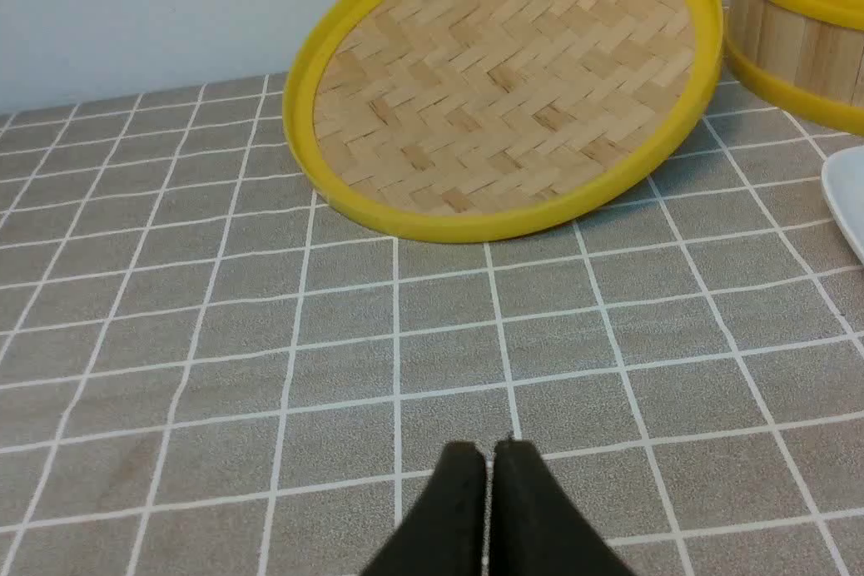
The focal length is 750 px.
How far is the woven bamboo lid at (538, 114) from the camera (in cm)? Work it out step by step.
Real size ≈ 21.8 cm
Opposite edges: (311, 114), (670, 114)
Size in pixels = 670 - 311 = 359 px
Depth = focal length * real size / size in pixels = 750 * 21.8 / 359 = 45.5 cm
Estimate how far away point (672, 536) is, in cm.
25.6
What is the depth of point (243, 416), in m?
0.31
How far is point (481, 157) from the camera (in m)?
0.43
